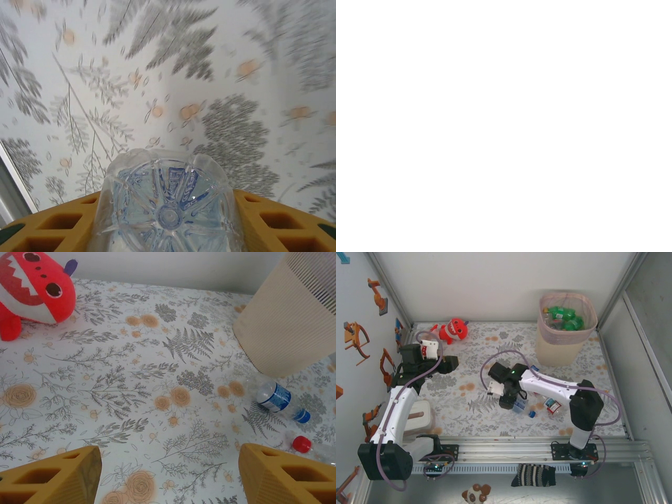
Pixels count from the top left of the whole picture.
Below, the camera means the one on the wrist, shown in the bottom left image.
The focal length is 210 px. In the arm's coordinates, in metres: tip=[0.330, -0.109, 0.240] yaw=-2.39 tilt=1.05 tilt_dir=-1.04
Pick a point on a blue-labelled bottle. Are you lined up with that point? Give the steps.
Blue-labelled bottle: pixel (274, 396)
Going straight down, the gripper lands at: (110, 491)
Error right in the image ≈ 0.302 m
Error up in the image ≈ 0.174 m
Image right, in the arm's axes = (cos(yaw), sin(yaw)) = (cos(-2.39), sin(-2.39)) = (-0.731, -0.683)
Image up, in the arm's axes = (-sin(yaw), cos(yaw)) = (0.683, -0.731)
Move = error right × image right + error up × image up = 0.302 × (-0.731, -0.683) + 0.174 × (0.683, -0.731) = (-0.102, -0.333) m
New position = tip + move = (0.330, -0.109) + (-0.102, -0.333) = (0.228, -0.442) m
Length of the move = √((-0.102)² + (-0.333)²) = 0.348 m
Lined up (within 0.02 m)? 0.348 ≥ 0.02, so no
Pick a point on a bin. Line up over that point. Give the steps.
Bin: pixel (294, 315)
Going straight down, the gripper lands at: (110, 491)
Error right in the image ≈ 0.303 m
Error up in the image ≈ 0.307 m
Image right, in the arm's axes = (cos(yaw), sin(yaw)) = (cos(-2.39), sin(-2.39)) = (-0.731, -0.683)
Image up, in the arm's axes = (-sin(yaw), cos(yaw)) = (0.683, -0.731)
Move = error right × image right + error up × image up = 0.303 × (-0.731, -0.683) + 0.307 × (0.683, -0.731) = (-0.012, -0.431) m
New position = tip + move = (0.330, -0.109) + (-0.012, -0.431) = (0.318, -0.540) m
Length of the move = √((-0.012)² + (-0.431)²) = 0.431 m
Lined up to begin with (within 0.02 m)? 0.431 ≥ 0.02, so no
